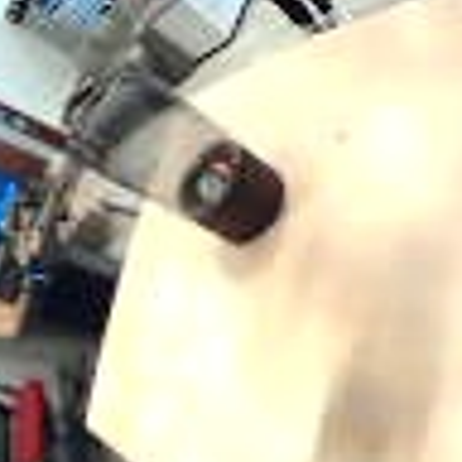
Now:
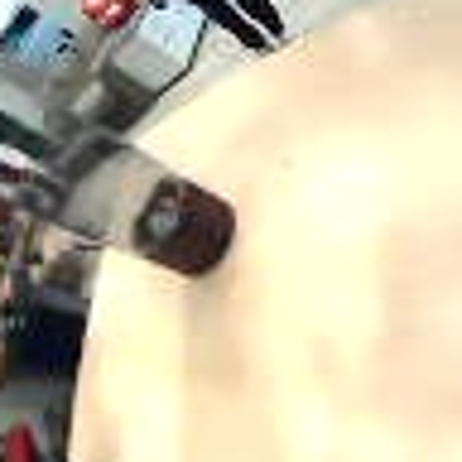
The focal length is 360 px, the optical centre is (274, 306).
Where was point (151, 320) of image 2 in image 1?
[190, 283]
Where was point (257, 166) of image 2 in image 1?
[309, 137]
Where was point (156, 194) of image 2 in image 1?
[207, 156]
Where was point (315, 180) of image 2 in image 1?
[364, 161]
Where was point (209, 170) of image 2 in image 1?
[260, 138]
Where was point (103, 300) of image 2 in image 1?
[138, 261]
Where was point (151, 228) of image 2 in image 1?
[200, 190]
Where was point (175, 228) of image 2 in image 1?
[226, 192]
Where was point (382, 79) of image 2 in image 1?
[439, 68]
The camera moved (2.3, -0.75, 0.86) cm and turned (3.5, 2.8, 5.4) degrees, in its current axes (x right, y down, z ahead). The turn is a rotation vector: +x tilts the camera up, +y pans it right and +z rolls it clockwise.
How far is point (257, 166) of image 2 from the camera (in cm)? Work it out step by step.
Same point in image 1: (309, 137)
Lens distortion: too large to triangulate
Depth by eye ≈ 47.6 cm
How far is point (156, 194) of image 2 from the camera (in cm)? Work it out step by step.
Same point in image 1: (207, 156)
Lens distortion: too large to triangulate
Depth by eye ≈ 37.6 cm
